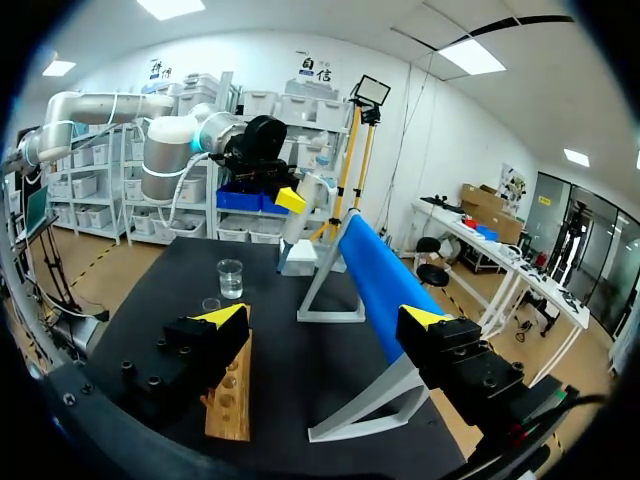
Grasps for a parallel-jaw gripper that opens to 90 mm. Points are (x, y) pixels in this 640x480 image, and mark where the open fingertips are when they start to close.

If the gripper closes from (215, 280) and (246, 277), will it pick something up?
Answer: Yes

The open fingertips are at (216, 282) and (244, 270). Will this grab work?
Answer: Yes

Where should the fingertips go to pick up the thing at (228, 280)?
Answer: [[214, 276], [246, 275]]

